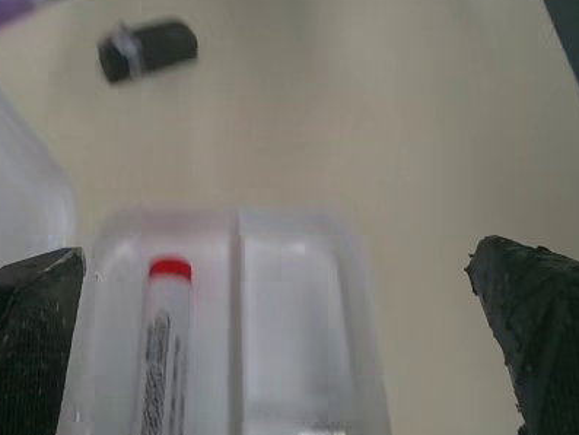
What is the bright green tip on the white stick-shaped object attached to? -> The tip is red, not green; it's on a white, marker-like object.
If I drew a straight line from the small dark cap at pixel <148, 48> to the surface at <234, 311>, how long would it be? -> 11.4 centimeters.
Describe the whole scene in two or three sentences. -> A whitish, divided container sits on a pale beige surface, with a white, red-ended marker-like object in its left compartment. A short dark cylinder lies beyond it, and part of another translucent object shows at the left. Two dark, rough-looking gripper fingers come in from the left and right edges.
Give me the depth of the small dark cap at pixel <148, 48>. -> 22.7 centimeters.
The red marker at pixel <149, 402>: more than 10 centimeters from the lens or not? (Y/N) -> Y.
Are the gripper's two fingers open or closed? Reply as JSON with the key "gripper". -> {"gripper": "open"}
